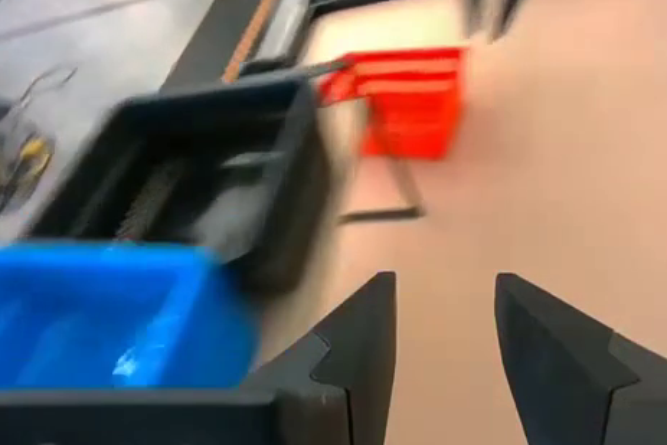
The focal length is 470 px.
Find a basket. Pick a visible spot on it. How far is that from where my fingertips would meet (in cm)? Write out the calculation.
Where the fingertips would meet: at (447, 292), depth ≈ 11.0 cm
Basket: at (408, 78), depth ≈ 48.3 cm
Ahead = object depth - fingertip depth = 48.3 - 11.0 = 37.3 cm
Right of the fingertips ≈ -0.6 cm
Down from the fingertips ≈ -15.6 cm
Straight-line distance = √(ahead² + right² + down²) = √(37.3² + (-0.6)² + (-15.6)²) = 40.4 cm
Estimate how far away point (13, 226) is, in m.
2.17
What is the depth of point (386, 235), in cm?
43.9
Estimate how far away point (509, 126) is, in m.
0.46
